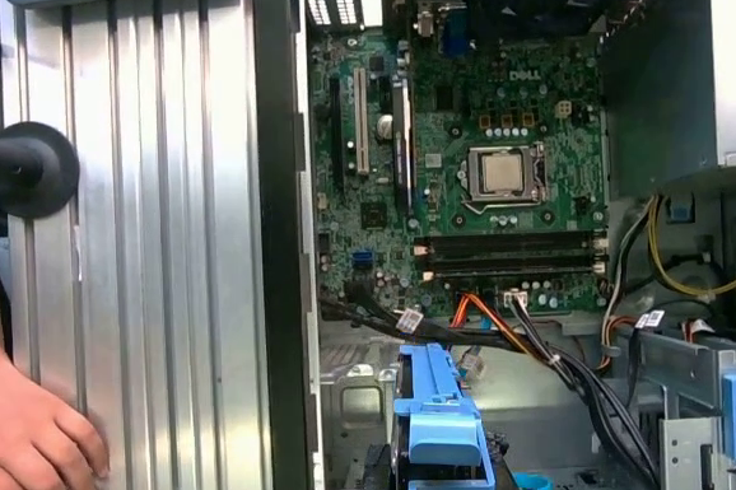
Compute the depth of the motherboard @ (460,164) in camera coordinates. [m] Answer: roughly 0.424 metres
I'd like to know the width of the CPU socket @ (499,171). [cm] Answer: roughly 5.5 centimetres
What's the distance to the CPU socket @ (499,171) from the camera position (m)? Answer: roughly 0.421 metres
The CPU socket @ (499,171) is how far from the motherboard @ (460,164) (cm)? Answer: roughly 3.3 centimetres
